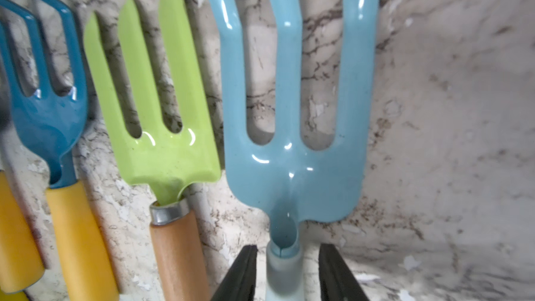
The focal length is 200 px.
Operator: left or right to line up w/ the brown handle at x=177, y=243?
Robot: left
Operator: Tell me how much farther the gripper must advance to line up with the brown handle at x=177, y=243.
Robot: 0.009 m
